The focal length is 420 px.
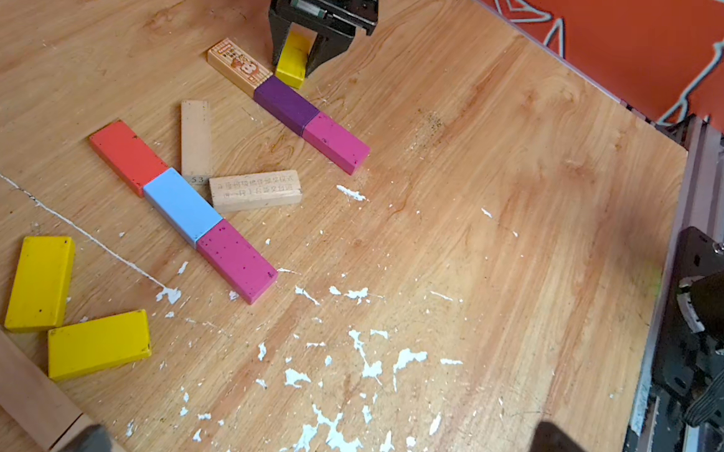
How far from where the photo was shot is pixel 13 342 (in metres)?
0.242

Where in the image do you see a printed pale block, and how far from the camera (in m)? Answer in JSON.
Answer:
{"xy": [238, 64], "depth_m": 0.393}

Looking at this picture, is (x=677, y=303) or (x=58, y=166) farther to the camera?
(x=677, y=303)

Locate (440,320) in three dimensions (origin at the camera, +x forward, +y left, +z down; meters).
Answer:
(0.363, -0.064, 0.073)

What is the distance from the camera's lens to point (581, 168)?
0.508 meters

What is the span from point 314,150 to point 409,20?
24.5 centimetres

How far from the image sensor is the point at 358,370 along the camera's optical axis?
12.66 inches

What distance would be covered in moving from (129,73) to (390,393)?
1.138 ft

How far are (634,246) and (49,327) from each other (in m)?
0.538

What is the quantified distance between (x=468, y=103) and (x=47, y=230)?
1.417 feet

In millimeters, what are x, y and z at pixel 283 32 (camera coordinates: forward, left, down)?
(386, 75, -174)

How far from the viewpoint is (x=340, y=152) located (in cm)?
38.7

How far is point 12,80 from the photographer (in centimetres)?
32.3

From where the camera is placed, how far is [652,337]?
43.1 centimetres

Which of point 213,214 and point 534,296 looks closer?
point 213,214

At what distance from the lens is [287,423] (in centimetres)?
28.9

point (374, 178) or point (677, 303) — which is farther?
point (677, 303)

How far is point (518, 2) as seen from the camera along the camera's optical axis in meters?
0.663
